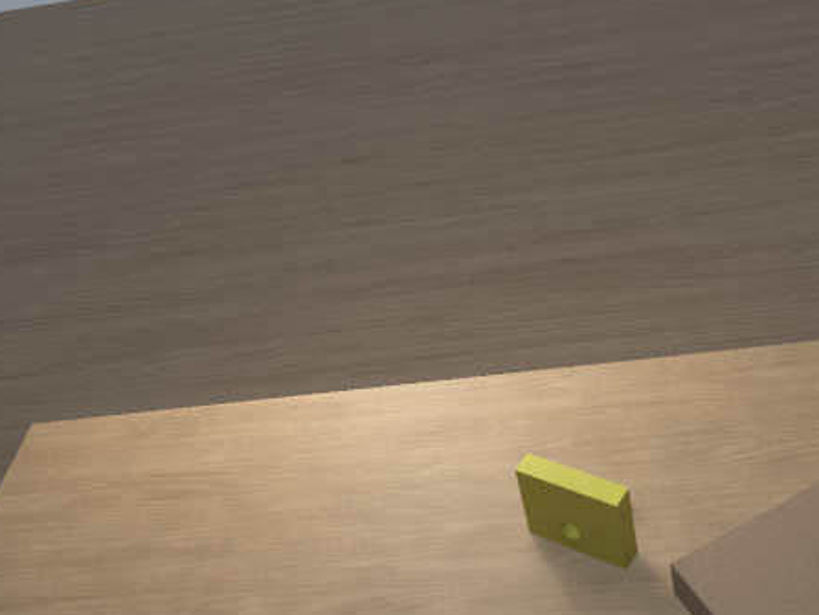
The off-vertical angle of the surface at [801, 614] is 90 deg.
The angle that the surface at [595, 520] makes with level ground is 90 deg.
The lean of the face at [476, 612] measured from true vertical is 90 deg.
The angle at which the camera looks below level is 37 deg.
